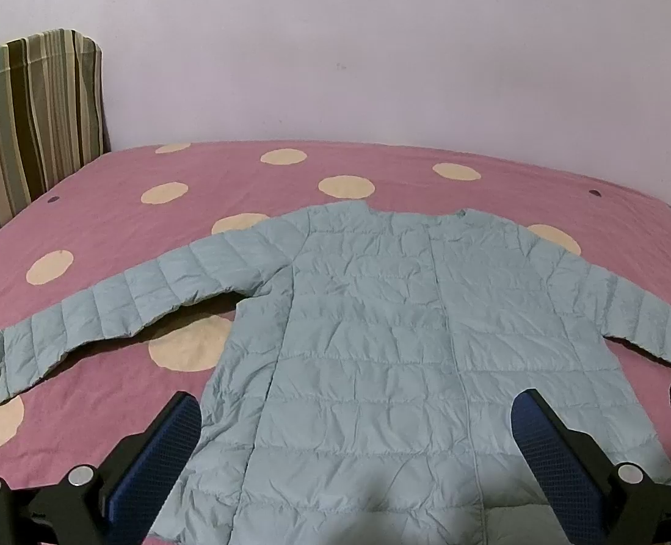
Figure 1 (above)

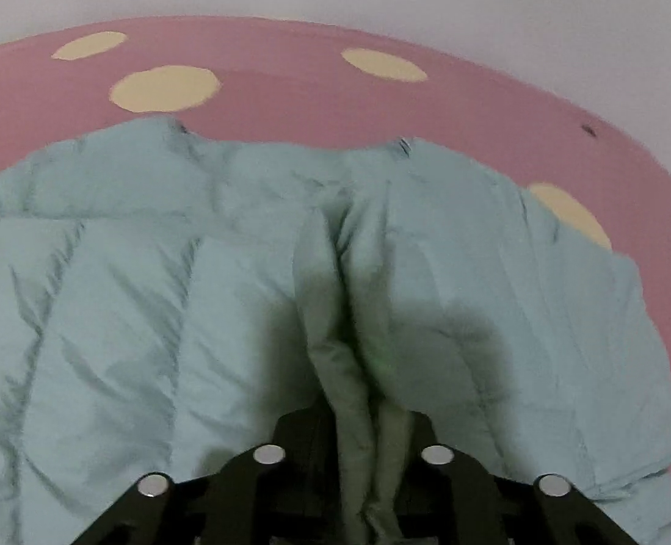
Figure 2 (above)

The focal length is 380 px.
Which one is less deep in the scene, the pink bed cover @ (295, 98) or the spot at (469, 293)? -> the spot at (469, 293)
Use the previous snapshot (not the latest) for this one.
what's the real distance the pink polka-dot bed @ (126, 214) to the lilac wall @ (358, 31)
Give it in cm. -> ~67.4 centimetres
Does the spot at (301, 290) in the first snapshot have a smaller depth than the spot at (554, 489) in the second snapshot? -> no
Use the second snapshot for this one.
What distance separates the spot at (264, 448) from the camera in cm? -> ~7.7 centimetres
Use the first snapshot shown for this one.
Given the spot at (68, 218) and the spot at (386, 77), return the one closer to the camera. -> the spot at (68, 218)
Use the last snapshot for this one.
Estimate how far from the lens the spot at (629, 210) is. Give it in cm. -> ~38.2 centimetres
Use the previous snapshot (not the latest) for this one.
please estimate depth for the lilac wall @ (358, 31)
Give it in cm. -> ~77.7 centimetres
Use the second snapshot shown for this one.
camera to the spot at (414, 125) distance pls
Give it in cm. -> ~33.9 centimetres
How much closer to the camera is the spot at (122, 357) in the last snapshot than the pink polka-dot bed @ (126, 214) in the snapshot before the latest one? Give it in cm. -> 51.1 centimetres
